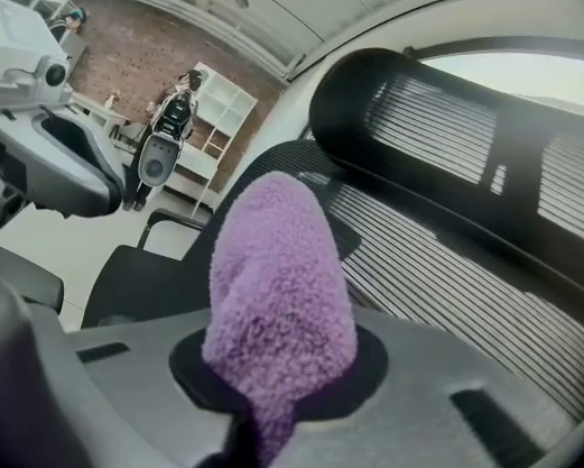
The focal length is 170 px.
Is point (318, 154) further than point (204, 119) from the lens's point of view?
No

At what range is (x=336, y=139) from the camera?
14.8 centimetres

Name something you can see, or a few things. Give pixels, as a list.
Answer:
- purple cloth [281, 290]

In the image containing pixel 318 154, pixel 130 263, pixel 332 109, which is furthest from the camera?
pixel 130 263

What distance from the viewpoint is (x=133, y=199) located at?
135.0 centimetres

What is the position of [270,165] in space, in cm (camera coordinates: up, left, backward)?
(8.8, 2.7, -20.6)

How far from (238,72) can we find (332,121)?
3.09m

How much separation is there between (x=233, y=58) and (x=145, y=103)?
155.4cm

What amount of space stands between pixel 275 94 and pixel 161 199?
96.97 inches

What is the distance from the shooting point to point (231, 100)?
74.20 inches

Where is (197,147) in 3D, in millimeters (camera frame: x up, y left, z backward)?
(1234, 1373, -2048)

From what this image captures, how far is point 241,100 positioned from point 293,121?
106.0 cm

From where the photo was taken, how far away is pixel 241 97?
75.22 inches

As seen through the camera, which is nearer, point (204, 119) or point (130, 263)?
point (130, 263)

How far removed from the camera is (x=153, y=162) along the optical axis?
1221 mm

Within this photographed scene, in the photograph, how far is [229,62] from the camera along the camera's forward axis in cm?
173.5

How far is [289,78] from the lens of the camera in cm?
215.5

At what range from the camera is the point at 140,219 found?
1399 millimetres
